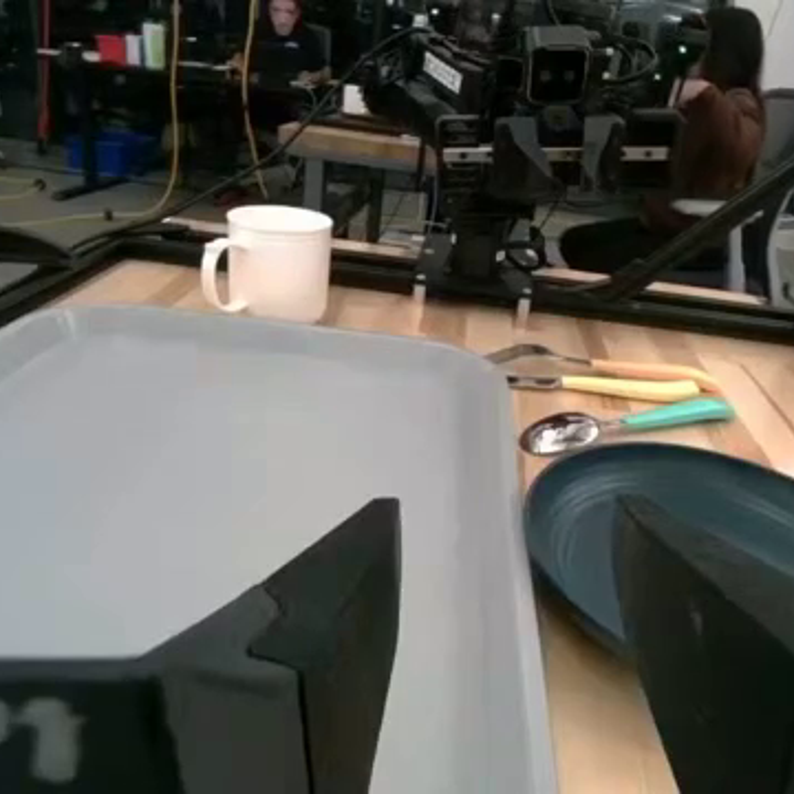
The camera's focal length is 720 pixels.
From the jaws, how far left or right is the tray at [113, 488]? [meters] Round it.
left: 0.19
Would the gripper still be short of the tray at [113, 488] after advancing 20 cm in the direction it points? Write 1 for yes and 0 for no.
1
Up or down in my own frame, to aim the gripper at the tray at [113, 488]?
down
